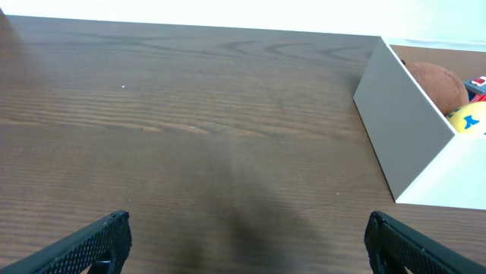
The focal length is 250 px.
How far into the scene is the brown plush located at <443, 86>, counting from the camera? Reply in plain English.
Along the camera's viewing axis, the brown plush located at <443, 86> is 0.263m out.
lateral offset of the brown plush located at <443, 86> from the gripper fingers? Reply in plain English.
Compared with the fingertips, the brown plush located at <443, 86> sits off to the side by 0.214m to the right.
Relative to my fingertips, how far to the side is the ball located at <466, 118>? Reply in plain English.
The left/right displacement of the ball located at <466, 118> relative to the tool tip is 0.200m to the right.
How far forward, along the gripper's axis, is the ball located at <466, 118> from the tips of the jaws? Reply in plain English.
To be level with the ball located at <466, 118>, the gripper must still advance 0.135m.
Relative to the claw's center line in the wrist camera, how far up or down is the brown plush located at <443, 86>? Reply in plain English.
From the hand camera's perspective, the brown plush located at <443, 86> is offset from the gripper centerline by 0.006m up.
